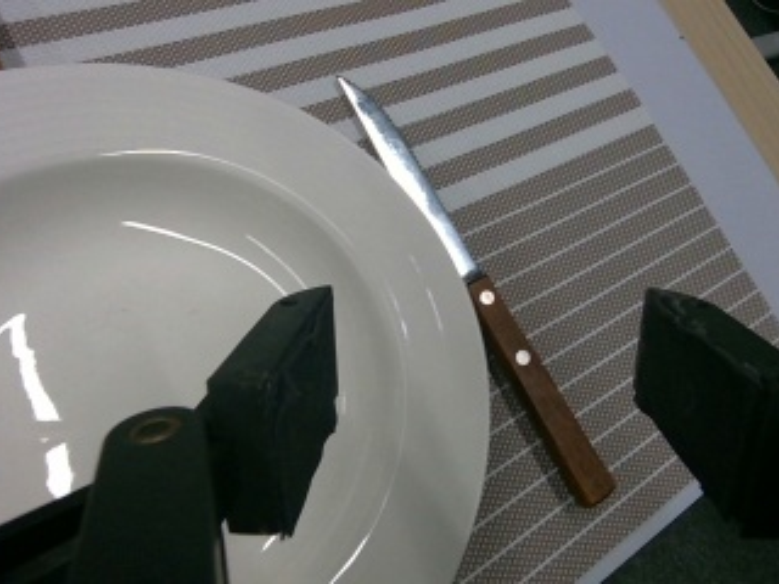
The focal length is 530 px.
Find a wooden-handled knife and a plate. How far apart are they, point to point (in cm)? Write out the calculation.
Wooden-handled knife: at (585, 470), depth ≈ 20.1 cm
Plate: at (147, 200), depth ≈ 17.6 cm
Gap in the image plane ≈ 18.2 cm
Depth gap = 20.1 - 17.6 = 2.5 cm
Straight-line distance = √(gap in the image plane² + depth gap²) = √(18.2² + 2.5²) = 18.4 cm
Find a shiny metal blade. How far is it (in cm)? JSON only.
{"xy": [398, 159], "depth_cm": 22.5}
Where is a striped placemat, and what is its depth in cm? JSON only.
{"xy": [573, 203], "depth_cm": 25.1}
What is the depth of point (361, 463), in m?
0.17
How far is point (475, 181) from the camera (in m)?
0.24
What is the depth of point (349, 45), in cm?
24.0
